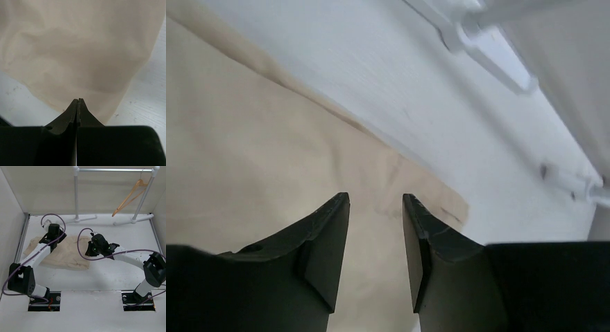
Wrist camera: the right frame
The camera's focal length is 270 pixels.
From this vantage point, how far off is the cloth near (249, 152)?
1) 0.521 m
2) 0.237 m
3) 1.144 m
2
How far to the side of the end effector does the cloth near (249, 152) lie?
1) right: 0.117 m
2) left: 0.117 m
2
